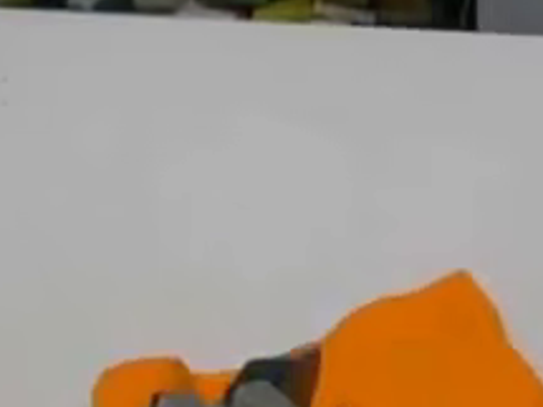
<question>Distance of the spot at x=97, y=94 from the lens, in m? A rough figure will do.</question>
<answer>Approximately 0.41 m.</answer>
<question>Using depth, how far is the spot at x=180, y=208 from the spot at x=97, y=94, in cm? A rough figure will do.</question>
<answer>Approximately 10 cm.</answer>
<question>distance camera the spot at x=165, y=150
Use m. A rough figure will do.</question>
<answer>Approximately 0.37 m.</answer>
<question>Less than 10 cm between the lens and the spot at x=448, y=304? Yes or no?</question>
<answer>No.</answer>
